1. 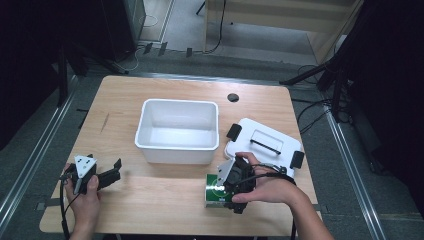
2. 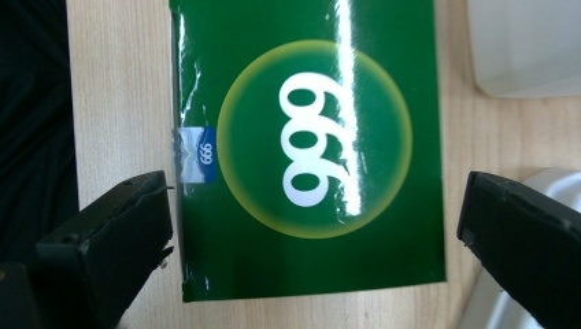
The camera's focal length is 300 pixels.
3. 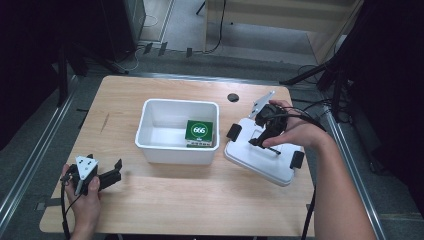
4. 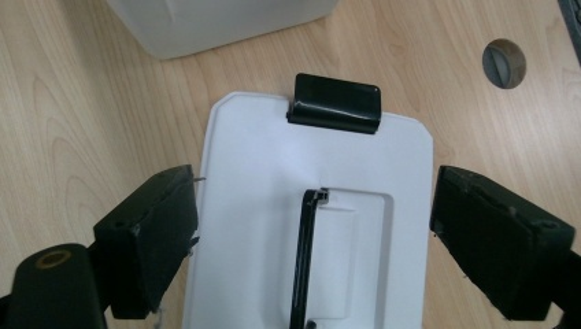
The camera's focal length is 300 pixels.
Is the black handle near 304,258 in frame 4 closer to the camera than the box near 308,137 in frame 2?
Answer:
no
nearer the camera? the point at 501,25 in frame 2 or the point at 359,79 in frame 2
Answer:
the point at 359,79 in frame 2
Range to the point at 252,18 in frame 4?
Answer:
around 8.2 inches
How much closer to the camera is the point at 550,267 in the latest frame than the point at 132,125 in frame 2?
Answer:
3.6 inches
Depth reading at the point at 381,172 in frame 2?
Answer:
around 3.3 inches
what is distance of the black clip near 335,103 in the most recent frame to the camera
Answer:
around 8.4 inches
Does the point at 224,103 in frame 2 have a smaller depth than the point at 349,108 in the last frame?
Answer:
yes
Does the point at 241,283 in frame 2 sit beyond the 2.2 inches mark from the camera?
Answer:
yes
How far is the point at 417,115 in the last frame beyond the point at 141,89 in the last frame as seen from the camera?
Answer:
around 1.5 inches
